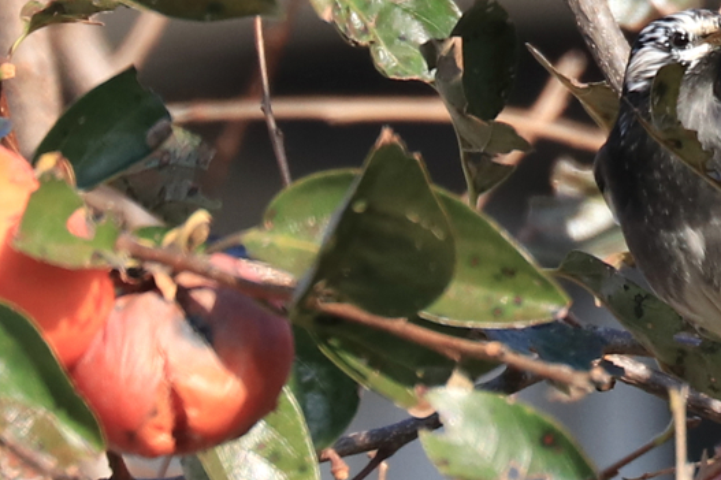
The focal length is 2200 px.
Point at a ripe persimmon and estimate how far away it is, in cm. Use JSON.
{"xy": [185, 367], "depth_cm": 70.5}
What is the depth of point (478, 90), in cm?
91.5
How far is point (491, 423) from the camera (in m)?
0.683
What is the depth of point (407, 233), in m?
0.659
